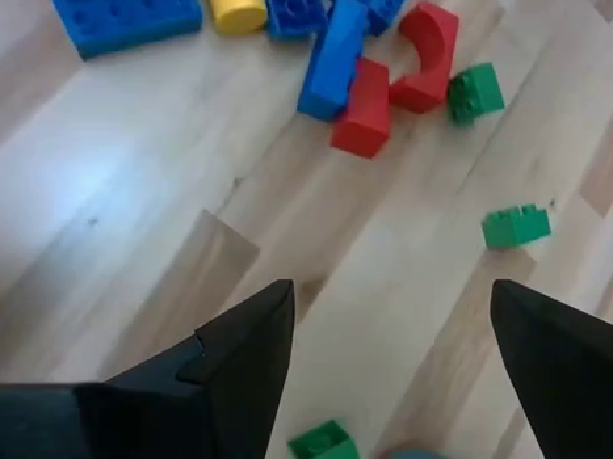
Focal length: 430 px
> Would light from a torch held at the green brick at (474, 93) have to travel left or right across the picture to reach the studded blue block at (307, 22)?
left
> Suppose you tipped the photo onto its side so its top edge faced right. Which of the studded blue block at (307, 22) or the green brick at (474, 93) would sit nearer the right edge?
the studded blue block
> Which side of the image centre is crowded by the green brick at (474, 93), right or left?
right
